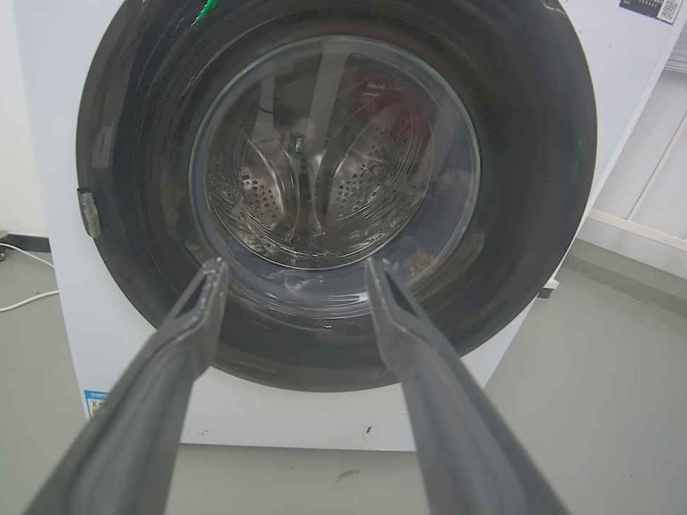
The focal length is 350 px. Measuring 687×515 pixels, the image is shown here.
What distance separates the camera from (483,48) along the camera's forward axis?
12.15 inches

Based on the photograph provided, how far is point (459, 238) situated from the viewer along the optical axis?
421 mm

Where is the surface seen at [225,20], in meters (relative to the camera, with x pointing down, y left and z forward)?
(-0.198, 0.098, 0.274)

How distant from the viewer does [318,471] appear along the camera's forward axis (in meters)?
0.638

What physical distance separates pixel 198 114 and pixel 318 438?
1.831 feet

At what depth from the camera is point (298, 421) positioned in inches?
23.28

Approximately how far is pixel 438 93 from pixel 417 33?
0.061 m

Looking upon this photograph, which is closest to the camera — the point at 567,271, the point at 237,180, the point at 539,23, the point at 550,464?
the point at 539,23

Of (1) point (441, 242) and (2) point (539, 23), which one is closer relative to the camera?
(2) point (539, 23)

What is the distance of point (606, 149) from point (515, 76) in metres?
0.169

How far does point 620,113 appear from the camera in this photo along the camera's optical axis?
0.390 meters

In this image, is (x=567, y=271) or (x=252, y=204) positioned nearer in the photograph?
(x=252, y=204)

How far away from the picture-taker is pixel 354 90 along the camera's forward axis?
36.4cm

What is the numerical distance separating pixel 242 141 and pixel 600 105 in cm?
38.6

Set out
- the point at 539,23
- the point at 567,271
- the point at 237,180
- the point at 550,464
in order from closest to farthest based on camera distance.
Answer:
the point at 539,23
the point at 237,180
the point at 550,464
the point at 567,271

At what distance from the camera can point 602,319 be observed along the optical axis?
52.13 inches

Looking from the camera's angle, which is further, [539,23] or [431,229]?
[431,229]

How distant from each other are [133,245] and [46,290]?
78.8 centimetres

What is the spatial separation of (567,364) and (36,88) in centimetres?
128.8

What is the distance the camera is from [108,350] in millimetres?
459

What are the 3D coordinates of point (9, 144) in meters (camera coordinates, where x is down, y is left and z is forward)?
(-0.304, 0.897, 0.818)

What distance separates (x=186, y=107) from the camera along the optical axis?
31.6cm

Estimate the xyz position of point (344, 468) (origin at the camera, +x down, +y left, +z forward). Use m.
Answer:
(0.389, -0.001, 0.654)
